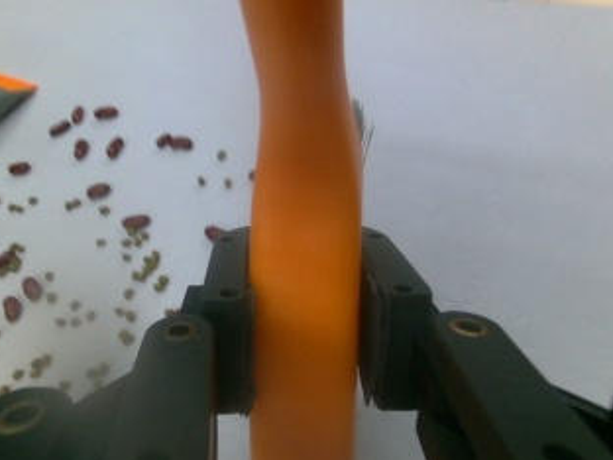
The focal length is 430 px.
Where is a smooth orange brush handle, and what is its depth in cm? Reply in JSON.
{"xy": [307, 187], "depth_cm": 8.2}
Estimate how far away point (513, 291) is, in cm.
18.4
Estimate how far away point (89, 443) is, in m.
0.06
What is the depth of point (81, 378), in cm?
20.4
